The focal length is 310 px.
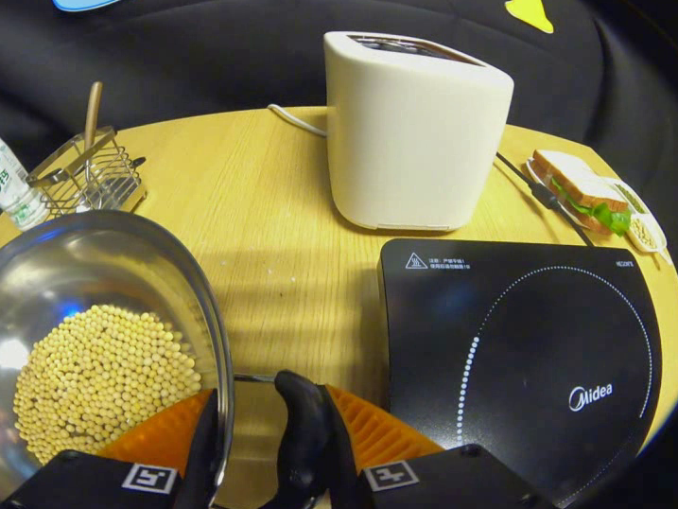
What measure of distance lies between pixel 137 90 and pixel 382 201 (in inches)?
22.23

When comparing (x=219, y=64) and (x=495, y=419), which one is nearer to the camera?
(x=495, y=419)

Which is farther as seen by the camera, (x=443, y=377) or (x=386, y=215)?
(x=386, y=215)

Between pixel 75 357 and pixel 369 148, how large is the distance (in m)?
0.267

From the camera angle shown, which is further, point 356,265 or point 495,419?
point 356,265

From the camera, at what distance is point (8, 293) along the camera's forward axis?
0.123m

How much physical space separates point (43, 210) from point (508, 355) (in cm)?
49.0

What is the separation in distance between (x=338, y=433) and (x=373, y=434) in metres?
0.013

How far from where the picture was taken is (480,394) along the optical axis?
0.442 ft

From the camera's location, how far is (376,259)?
24.9 cm

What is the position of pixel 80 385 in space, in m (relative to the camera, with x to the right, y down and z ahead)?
(-0.162, 0.100, 0.127)

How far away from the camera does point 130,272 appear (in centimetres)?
16.3

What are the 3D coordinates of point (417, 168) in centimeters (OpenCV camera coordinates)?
(5.9, -6.8, 20.8)

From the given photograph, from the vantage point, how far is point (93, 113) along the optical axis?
20.6 cm

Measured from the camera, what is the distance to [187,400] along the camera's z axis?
0.104m

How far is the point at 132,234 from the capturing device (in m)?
0.149

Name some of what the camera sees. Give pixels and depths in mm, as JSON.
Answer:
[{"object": "pot", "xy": [77, 328], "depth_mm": 155}, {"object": "bench", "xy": [265, 225], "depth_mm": 269}, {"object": "induction cooktop", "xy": [512, 359], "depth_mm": 147}]

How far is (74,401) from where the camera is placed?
118 millimetres
